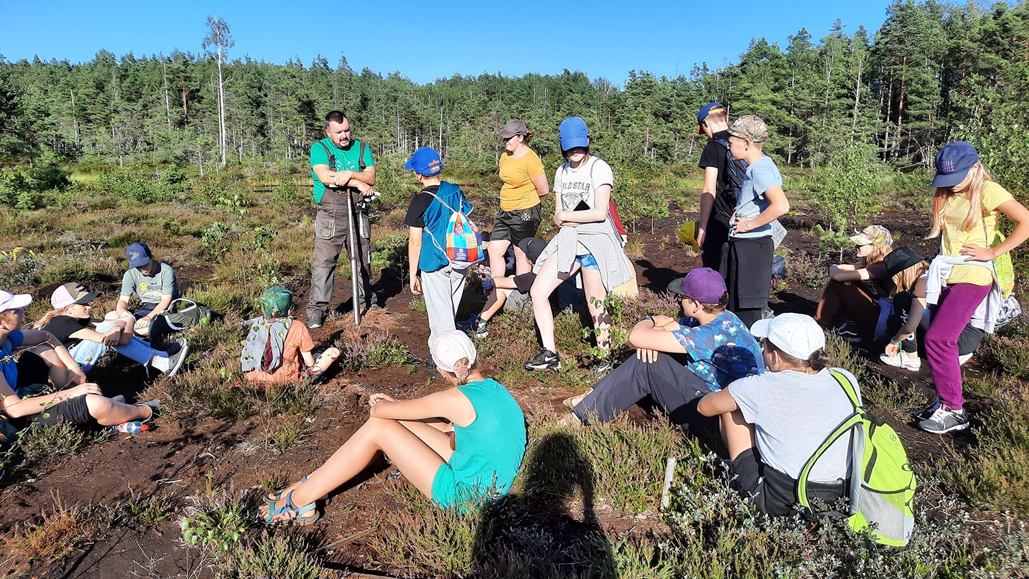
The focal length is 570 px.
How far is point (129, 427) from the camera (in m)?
4.09
